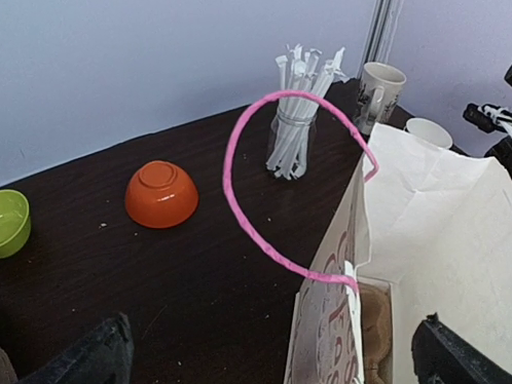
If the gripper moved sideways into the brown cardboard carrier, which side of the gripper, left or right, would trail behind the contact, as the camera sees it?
left
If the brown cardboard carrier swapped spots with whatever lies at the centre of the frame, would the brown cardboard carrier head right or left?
left
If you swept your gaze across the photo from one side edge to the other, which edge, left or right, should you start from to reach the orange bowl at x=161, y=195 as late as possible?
right
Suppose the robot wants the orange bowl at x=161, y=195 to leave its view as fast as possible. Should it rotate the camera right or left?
right
